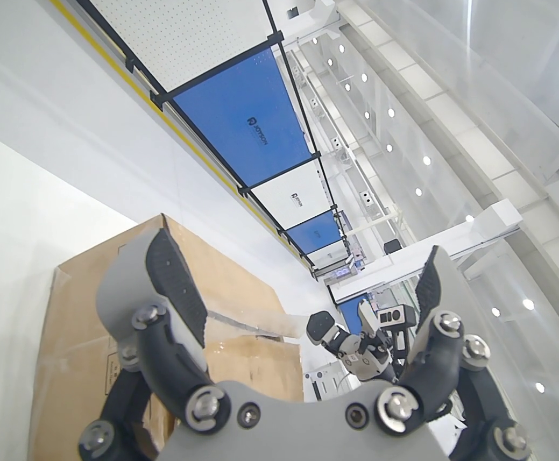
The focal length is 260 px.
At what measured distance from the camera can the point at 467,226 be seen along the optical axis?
692.1 cm

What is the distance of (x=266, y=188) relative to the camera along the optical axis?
11.938ft

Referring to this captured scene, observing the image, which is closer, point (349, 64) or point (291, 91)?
point (291, 91)

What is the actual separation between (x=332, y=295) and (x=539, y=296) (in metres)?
5.849

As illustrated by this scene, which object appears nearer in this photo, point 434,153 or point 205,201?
point 205,201

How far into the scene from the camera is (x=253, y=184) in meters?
3.505

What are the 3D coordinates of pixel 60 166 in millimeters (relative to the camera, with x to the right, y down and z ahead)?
(-929, -271, 1125)

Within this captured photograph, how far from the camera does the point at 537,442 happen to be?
6.213m

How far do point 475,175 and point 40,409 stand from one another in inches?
378.29

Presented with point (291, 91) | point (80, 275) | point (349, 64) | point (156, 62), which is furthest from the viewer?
point (349, 64)

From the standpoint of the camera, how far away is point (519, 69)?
5.945 meters

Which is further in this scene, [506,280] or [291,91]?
[506,280]

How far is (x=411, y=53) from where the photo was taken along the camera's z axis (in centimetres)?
868.6

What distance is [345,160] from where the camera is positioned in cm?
933.8

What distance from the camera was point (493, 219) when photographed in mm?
6209

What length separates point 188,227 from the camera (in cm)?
195.9

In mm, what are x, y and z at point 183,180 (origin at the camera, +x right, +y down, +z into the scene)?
(-788, -412, 2172)

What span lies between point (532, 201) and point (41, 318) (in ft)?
30.475

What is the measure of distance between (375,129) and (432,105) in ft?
7.484

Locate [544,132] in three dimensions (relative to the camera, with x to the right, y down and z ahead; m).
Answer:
(7.132, -2.696, 5.951)

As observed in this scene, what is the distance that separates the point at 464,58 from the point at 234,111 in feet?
28.585

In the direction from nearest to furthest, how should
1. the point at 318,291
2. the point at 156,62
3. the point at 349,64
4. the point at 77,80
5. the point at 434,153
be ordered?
1. the point at 77,80
2. the point at 156,62
3. the point at 318,291
4. the point at 434,153
5. the point at 349,64

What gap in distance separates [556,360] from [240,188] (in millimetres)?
9678
